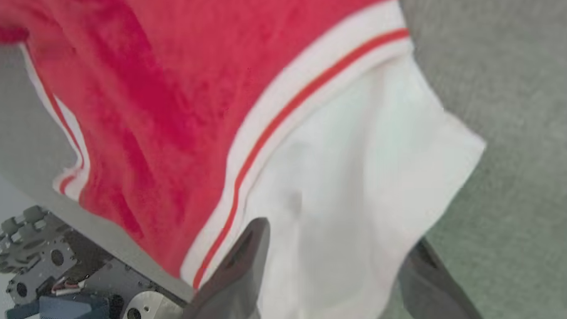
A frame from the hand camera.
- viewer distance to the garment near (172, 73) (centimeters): 16.0
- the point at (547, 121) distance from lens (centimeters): 10.5
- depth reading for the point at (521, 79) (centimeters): 10.7
